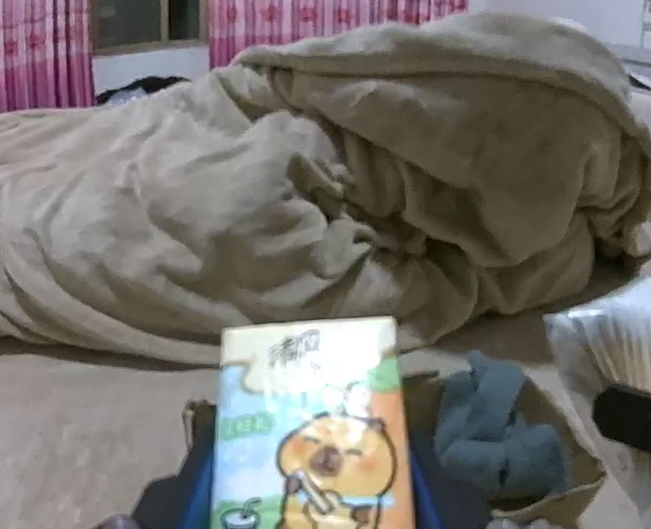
Say which is more distant from the camera: the spot at 347,175 or the spot at 243,476.
spot at 347,175
Quick one: depth of the spot at 287,181, in meters?
0.417
Tell me the distance between the spot at 414,253 and the spot at 243,476. Report lengths in meters.
0.429
The spot at 414,253 is less than 0.9 meters from camera, true? Yes or no?
Yes.
Please give distance of the spot at 287,181 from the spot at 587,200. Report lengths in meters.
0.366
Say whether the spot at 244,478 is located less than 0.07 meters from the camera that shot this. Yes or no?
No.
Which lies at the greater depth: the spot at 587,200 or the spot at 590,28?
spot at 590,28
